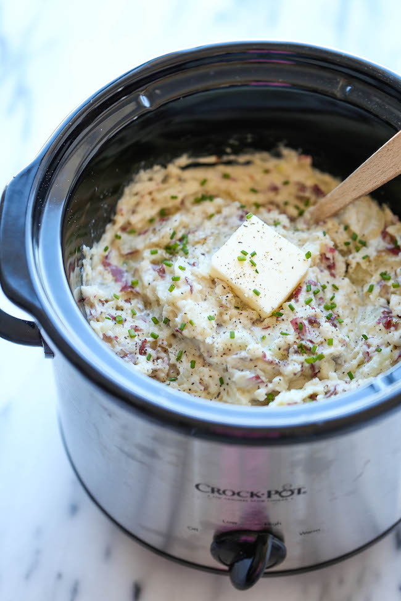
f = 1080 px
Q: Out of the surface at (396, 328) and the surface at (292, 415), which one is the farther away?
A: surface at (396, 328)
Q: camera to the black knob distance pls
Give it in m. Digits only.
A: 0.576
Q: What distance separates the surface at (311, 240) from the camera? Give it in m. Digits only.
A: 0.672
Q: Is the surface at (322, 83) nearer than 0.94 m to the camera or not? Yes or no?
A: Yes
